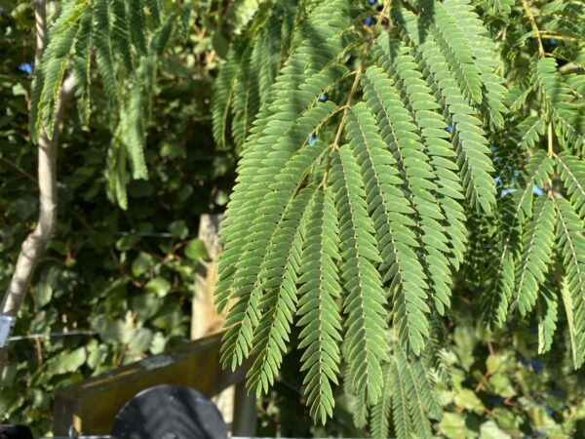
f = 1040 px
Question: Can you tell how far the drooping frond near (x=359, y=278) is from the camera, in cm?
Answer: around 50.5 centimetres

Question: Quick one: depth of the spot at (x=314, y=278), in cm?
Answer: around 50.7 centimetres

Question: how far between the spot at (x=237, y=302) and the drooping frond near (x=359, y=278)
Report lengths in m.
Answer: around 0.060 metres

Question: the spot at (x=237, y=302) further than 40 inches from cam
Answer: nope

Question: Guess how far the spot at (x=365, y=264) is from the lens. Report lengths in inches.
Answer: around 19.9 inches

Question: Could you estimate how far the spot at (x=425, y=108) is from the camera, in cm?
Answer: around 53.5 centimetres

